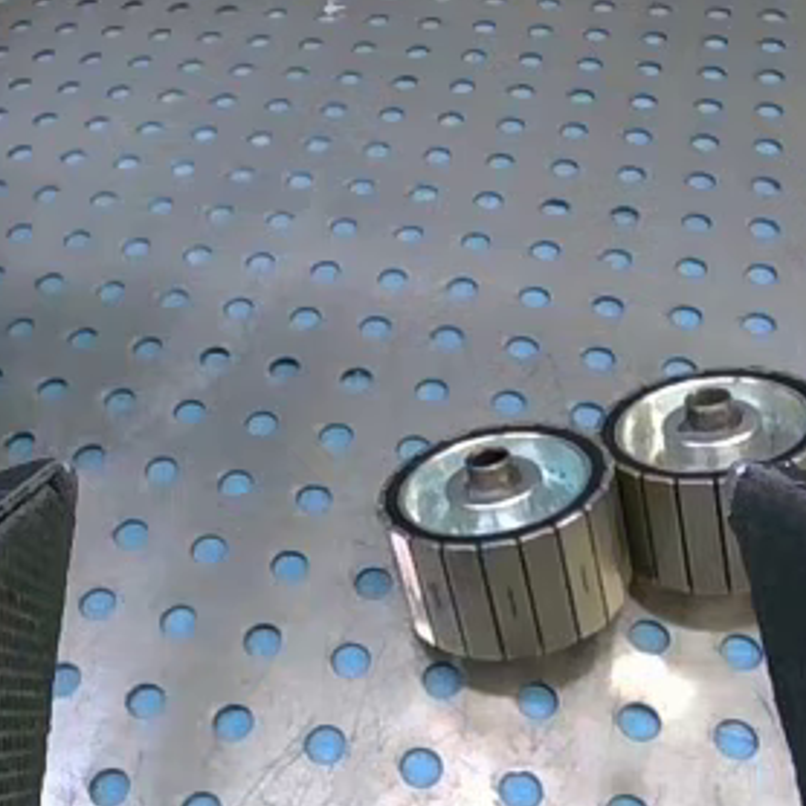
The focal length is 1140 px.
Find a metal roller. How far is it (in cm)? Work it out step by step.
Position in the image: (503, 523)
Opposite edges: (395, 562), (618, 524)
Span in the image = √((618 − 395)² + (562 − 524)²) = 226 px
True span ≈ 3.3 cm
Distance from the camera = focal length × true span / span in the image = 1140 × 3.3 / 226 = 16.6 cm
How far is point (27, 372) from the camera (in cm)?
24.5
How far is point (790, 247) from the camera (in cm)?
24.0
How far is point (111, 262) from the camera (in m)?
0.26
